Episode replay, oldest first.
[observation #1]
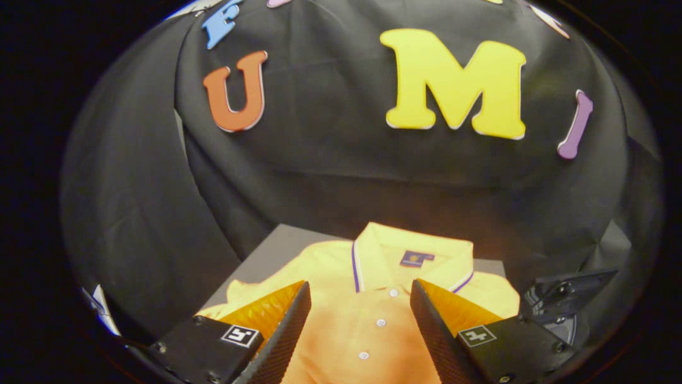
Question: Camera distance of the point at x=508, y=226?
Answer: 490 mm.

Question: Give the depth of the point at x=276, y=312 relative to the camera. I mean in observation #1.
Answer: 93 mm.

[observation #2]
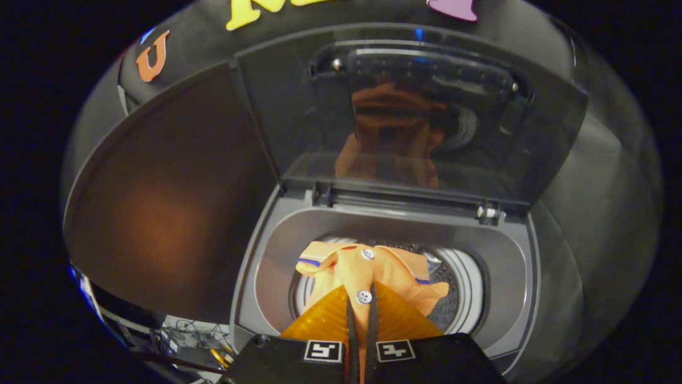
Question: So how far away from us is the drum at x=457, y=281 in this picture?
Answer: 202 mm.

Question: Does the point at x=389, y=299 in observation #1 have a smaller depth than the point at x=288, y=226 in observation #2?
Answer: Yes.

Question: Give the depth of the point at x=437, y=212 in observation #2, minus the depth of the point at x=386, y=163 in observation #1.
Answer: -328 mm.

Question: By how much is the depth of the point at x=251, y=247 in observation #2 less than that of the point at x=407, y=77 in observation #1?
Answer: 175 mm.

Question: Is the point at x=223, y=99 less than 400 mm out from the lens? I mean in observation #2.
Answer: Yes.

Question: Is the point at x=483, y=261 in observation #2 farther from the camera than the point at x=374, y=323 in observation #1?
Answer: Yes.

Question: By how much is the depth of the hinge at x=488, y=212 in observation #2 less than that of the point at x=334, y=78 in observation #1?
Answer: 262 mm.

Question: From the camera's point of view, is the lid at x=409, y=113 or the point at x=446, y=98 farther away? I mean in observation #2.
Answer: The lid at x=409, y=113.

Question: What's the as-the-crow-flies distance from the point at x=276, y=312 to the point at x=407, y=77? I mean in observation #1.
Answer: 523 mm.

